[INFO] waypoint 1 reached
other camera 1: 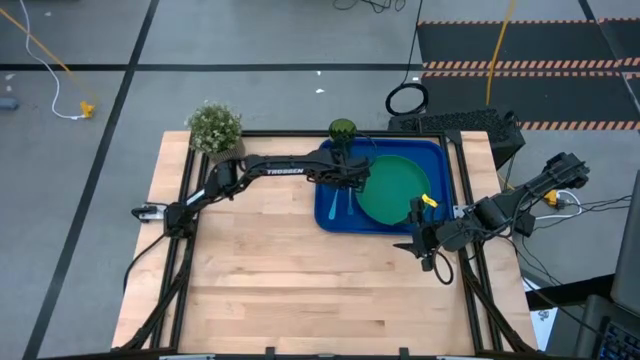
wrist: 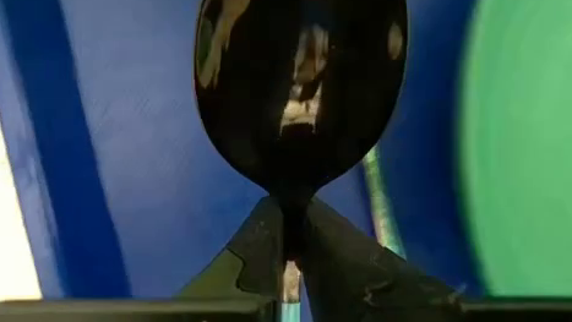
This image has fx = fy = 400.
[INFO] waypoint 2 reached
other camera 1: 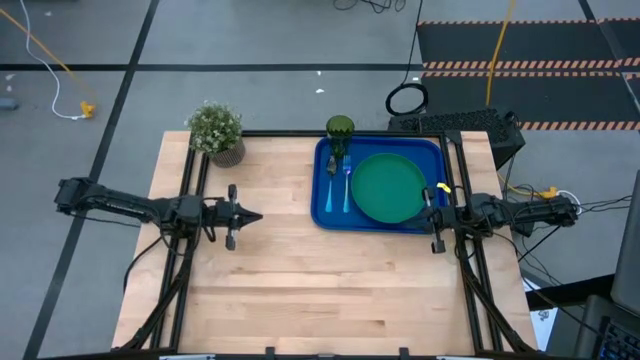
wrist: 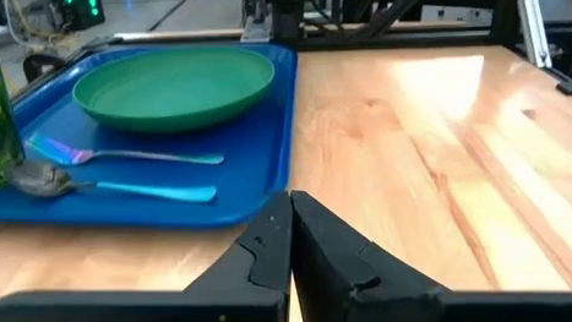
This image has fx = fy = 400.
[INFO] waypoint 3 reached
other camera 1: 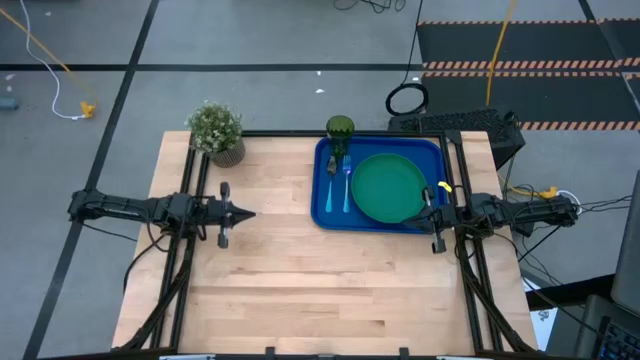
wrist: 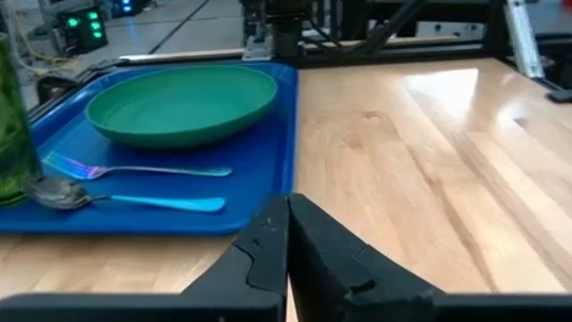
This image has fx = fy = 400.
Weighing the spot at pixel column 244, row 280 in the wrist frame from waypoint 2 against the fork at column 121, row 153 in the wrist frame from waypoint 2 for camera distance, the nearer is the spot at pixel column 244, row 280 in the wrist frame from waypoint 2.
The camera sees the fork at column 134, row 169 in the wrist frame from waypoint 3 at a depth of 43.7 cm.
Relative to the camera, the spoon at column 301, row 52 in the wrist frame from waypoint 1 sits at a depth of 8.8 cm.
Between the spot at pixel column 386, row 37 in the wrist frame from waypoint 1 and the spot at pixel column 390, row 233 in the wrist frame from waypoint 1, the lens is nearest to the spot at pixel column 386, row 37 in the wrist frame from waypoint 1.
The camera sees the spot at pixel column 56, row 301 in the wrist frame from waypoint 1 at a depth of 3.5 cm.
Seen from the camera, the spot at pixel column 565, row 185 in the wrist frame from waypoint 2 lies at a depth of 35.8 cm.
